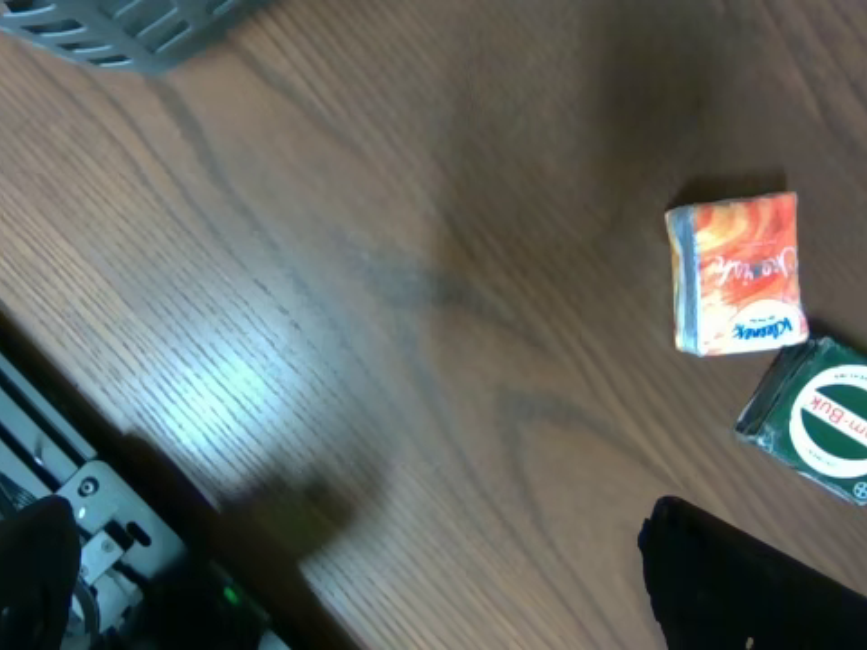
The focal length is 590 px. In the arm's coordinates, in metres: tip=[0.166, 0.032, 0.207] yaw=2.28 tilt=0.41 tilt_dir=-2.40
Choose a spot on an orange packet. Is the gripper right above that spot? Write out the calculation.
Orange packet: at (734, 235)
Going straight down, the gripper lands at: (357, 369)
Offset right in the image ≈ 0.176 m
Offset up in the image ≈ 0.069 m
Image right, in the arm's axes = (cos(yaw), sin(yaw)) = (cos(2.28), sin(2.28)) = (-0.651, 0.759)
Image up, in the arm's axes = (-sin(yaw), cos(yaw)) = (-0.759, -0.651)
Move = offset right × image right + offset up × image up = 0.176 × (-0.651, 0.759) + 0.069 × (-0.759, -0.651) = (-0.167, 0.089) m
Goal = tip + move = (0.166, 0.032) + (-0.167, 0.089) = (-0.001, 0.121) m
Length of the move = √((-0.167)² + 0.089²) = 0.189 m
Lined up (within 0.02 m)? 0.189 ≥ 0.02, so no
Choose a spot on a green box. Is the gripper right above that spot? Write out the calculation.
Green box: at (833, 414)
Going straight down, the gripper lands at: (357, 369)
Offset right in the image ≈ 0.232 m
Offset up in the image ≈ -0.016 m
Image right, in the arm's axes = (cos(yaw), sin(yaw)) = (cos(2.28), sin(2.28)) = (-0.651, 0.759)
Image up, in the arm's axes = (-sin(yaw), cos(yaw)) = (-0.759, -0.651)
Move = offset right × image right + offset up × image up = 0.232 × (-0.651, 0.759) + (-0.016) × (-0.759, -0.651) = (-0.139, 0.187) m
Goal = tip + move = (0.166, 0.032) + (-0.139, 0.187) = (0.027, 0.219) m
Length of the move = √((-0.139)² + 0.187²) = 0.233 m
Lined up (within 0.02 m)? 0.233 ≥ 0.02, so no
